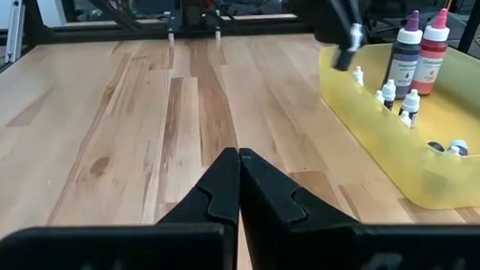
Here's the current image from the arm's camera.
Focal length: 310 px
How much further along its pointing direction must the tool tip go to reach the level of the label near (429, 64)? Roughly is fine. Roughly 33 centimetres.
What's the horizontal offset of the small bottle near (410, 105) from the tool tip in this view? Roughly is fine. Right: 23 centimetres.
find the forward offset of the small bottle near (410, 105) from the fingertips along the gripper's axis
Roughly is fine. Roughly 25 centimetres.
Which way should the end effector shift to line up with the label near (429, 64), left or right? Right.
